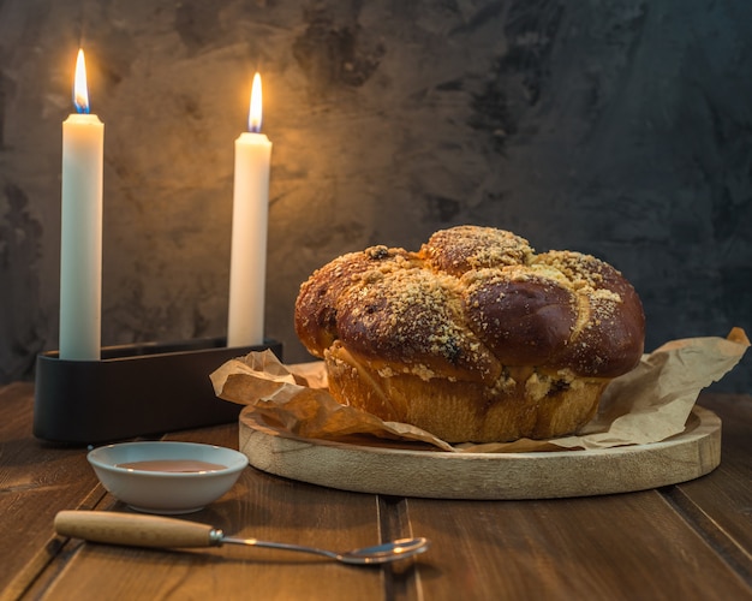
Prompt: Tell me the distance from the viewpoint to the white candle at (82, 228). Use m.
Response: That's 0.815 metres.

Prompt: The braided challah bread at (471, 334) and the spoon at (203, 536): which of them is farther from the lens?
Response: The braided challah bread sits farther back.

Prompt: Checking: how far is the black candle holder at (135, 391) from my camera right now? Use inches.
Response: Depth: 32.8 inches.

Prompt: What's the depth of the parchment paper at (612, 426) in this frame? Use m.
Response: I'd estimate 0.789 metres.

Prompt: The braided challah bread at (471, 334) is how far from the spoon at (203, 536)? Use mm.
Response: Around 204 millimetres, point to point.

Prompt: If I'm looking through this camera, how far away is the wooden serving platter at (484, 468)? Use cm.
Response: About 72.9 centimetres.

